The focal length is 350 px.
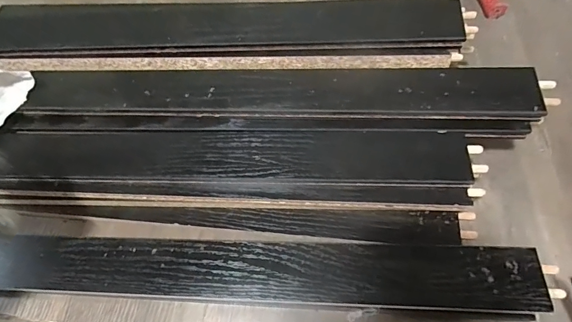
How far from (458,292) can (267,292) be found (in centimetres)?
17.0

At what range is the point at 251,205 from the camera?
1.204 ft

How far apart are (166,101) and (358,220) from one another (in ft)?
0.790

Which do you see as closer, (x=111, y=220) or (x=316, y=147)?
(x=316, y=147)

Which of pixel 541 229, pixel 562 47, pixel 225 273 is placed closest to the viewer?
pixel 225 273

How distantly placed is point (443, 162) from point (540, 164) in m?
0.134

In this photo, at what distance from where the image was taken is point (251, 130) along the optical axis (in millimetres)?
368

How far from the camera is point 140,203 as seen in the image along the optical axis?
38.0 cm

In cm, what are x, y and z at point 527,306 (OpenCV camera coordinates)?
(20.6, 12.5, 31.8)

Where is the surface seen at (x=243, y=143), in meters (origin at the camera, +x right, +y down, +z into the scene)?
(-0.044, -0.017, 0.360)

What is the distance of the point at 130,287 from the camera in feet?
1.100

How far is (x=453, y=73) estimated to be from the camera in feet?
1.220

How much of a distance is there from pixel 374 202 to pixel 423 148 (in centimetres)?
7.1

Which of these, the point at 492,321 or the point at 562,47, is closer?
the point at 492,321

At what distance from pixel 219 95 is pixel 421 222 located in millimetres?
246

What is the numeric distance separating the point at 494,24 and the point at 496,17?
1.1cm

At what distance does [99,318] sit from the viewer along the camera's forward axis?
0.354 m

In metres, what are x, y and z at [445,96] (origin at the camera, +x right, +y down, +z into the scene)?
(0.156, -0.063, 0.362)

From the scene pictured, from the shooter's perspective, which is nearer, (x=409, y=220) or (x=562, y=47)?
(x=409, y=220)

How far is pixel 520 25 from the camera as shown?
0.504 m

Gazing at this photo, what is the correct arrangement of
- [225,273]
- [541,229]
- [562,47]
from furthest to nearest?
1. [562,47]
2. [541,229]
3. [225,273]

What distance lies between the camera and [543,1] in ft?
1.716

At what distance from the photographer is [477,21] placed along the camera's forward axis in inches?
20.10
